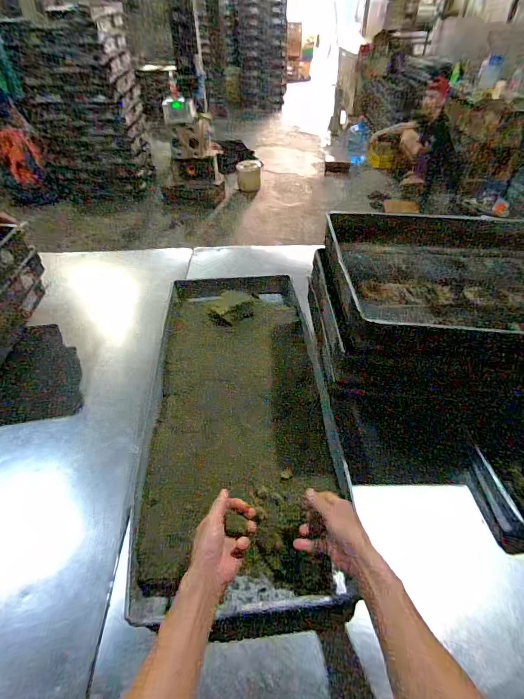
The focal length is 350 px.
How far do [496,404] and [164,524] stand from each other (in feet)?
2.165

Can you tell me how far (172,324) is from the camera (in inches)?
37.33

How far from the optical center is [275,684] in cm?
49.4

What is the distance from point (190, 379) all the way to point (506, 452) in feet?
2.208

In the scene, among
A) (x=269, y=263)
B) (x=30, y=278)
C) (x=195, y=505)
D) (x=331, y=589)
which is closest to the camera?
(x=331, y=589)

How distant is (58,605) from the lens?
0.576 metres

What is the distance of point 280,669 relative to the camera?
0.503 m

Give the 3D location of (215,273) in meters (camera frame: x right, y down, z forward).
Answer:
(-0.171, -0.277, 1.268)

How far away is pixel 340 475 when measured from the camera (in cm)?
65.4

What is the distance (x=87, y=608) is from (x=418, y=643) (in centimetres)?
49.4

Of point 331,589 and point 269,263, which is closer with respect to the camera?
point 331,589

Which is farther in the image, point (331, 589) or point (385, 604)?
point (331, 589)

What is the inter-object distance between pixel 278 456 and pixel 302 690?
337 millimetres

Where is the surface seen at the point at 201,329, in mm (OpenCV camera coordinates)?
(-165, -54, 945)

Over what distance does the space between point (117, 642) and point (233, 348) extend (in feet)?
1.971

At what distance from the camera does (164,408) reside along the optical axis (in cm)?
77.9

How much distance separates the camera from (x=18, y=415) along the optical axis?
38.30 inches

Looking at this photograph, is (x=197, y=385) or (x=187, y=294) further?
(x=187, y=294)

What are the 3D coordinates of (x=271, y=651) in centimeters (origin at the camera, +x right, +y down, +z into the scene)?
(1.4, 44.1, 51.4)

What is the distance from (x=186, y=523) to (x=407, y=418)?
0.489m

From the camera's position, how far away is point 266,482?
65.8cm

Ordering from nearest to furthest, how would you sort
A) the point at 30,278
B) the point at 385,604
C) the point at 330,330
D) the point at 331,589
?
1. the point at 385,604
2. the point at 331,589
3. the point at 330,330
4. the point at 30,278

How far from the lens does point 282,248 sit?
4.517 ft
